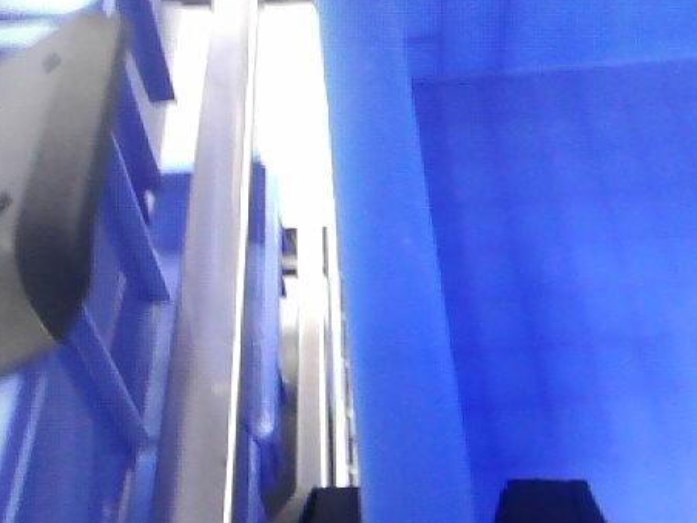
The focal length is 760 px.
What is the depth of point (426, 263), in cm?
11.7
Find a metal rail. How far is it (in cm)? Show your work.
Location: (205, 334)
Edges: (181, 297), (244, 301)
Size in the image = √((244 - 181)² + (301 - 297)²) = 63 px
Real size ≈ 3.5 cm
Depth = focal length × real size / size in the image = 760 × 3.5 / 63 = 42.2 cm
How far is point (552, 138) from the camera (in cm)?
31.9
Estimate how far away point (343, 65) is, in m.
0.136
